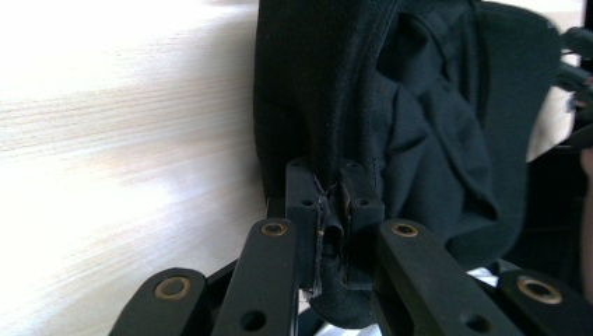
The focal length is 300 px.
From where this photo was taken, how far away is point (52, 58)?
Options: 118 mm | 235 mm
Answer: 118 mm
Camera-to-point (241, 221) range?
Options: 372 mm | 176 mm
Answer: 176 mm
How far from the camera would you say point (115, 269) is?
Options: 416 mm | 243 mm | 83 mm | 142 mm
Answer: 142 mm
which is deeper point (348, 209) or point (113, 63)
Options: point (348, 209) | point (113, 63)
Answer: point (113, 63)
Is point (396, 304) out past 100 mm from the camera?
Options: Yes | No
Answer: No
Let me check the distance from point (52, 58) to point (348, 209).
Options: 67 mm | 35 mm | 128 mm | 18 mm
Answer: 128 mm
